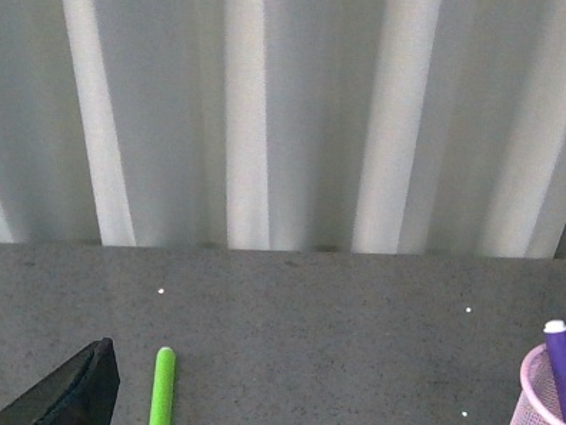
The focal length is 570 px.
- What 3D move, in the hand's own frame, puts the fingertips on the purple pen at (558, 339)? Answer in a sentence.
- It's 167 millimeters right, 170 millimeters down and 213 millimeters forward in the gripper's frame.
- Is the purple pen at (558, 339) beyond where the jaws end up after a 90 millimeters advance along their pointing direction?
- yep
